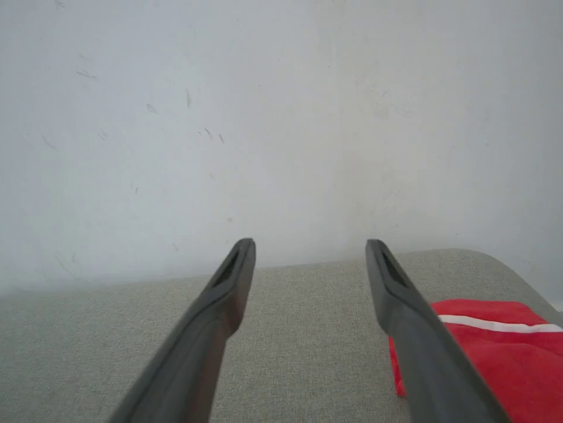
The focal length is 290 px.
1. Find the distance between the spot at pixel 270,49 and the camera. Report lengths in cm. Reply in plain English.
Around 42.3 cm.
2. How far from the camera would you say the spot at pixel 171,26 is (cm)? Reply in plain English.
Maybe 42.5 cm.
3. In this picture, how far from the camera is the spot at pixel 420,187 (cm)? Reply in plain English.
Estimated at 49.2 cm.
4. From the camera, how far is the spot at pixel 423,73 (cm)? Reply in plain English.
Approximately 41.0 cm.
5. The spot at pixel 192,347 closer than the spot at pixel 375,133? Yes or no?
Yes
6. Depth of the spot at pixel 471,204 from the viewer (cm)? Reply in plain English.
Approximately 49.5 cm.
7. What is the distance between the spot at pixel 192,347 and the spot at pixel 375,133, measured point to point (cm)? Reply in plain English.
It comes to 45.5 cm.
